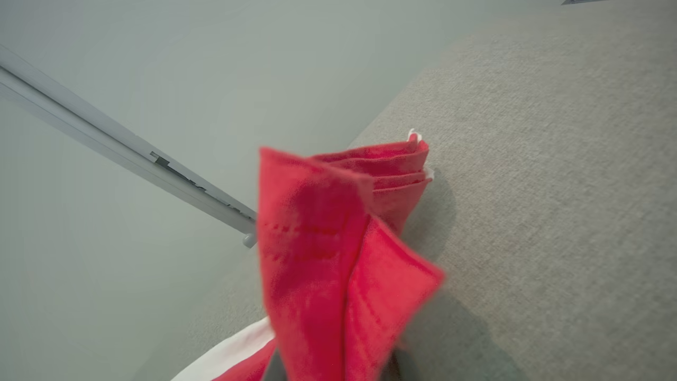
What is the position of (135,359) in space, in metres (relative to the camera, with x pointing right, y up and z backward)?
(-0.601, -0.438, -0.747)

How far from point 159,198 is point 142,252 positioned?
0.493 feet

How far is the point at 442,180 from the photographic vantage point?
17.8 cm

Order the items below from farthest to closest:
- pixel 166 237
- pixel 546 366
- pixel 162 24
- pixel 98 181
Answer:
pixel 166 237 > pixel 98 181 > pixel 162 24 > pixel 546 366

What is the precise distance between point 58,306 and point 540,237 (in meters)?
0.929

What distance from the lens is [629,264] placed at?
3.65 inches

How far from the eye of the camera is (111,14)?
0.395 m

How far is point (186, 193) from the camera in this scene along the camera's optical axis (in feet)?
1.883

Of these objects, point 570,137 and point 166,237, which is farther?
point 166,237

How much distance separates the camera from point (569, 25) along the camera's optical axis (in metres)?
0.187

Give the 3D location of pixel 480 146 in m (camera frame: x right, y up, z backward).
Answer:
(0.095, 0.044, -0.174)

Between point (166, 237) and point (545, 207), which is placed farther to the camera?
point (166, 237)

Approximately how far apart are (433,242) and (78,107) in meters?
0.624

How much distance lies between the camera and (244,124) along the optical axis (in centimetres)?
54.1

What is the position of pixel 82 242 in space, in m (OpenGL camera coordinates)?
(-0.555, -0.067, -0.547)

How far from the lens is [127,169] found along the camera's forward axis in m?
0.513

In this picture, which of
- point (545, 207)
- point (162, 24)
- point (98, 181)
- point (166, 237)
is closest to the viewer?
point (545, 207)

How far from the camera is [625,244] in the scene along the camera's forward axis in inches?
3.81

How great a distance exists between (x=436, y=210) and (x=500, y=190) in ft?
0.123

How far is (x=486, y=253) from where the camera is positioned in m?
0.130

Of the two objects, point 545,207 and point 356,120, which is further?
point 356,120

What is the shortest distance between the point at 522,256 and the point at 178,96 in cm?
57.8

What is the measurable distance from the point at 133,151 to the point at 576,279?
2.152 ft
